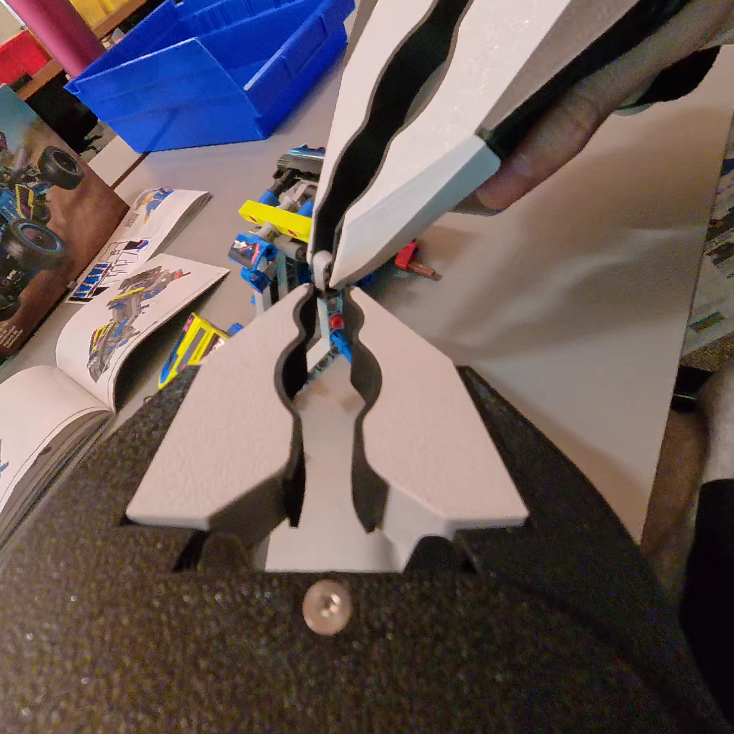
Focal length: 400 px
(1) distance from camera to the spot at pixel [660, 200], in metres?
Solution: Approx. 0.20 metres.
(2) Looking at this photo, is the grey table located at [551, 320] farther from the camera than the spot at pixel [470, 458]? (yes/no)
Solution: Yes.
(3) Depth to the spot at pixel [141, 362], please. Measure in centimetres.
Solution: Approx. 27 centimetres.
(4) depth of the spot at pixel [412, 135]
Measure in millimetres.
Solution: Approx. 105 millimetres.
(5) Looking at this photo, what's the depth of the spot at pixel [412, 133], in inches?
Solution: Approx. 4 inches.
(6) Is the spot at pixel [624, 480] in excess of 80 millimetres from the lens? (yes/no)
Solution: Yes.
